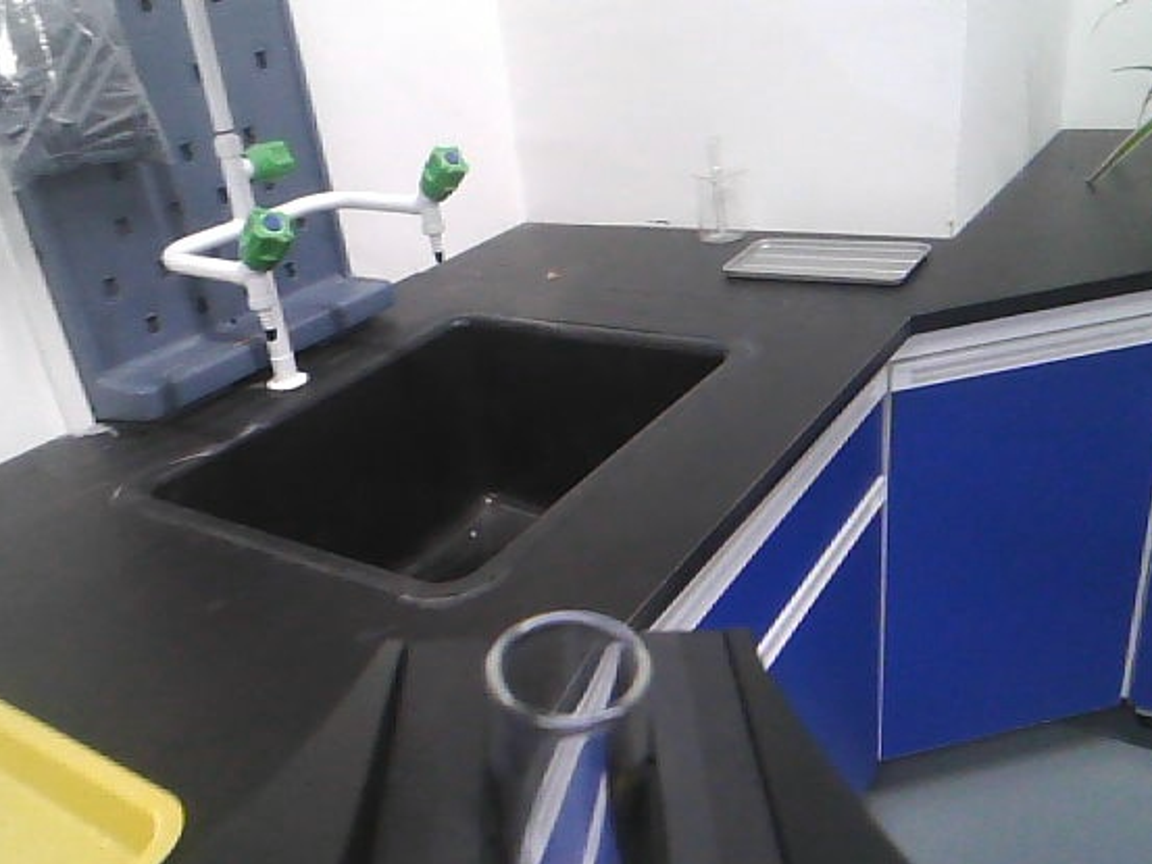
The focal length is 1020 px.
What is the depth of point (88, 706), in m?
0.694
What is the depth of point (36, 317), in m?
1.078
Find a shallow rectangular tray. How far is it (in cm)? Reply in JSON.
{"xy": [848, 261], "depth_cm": 131.3}
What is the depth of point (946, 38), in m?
1.257
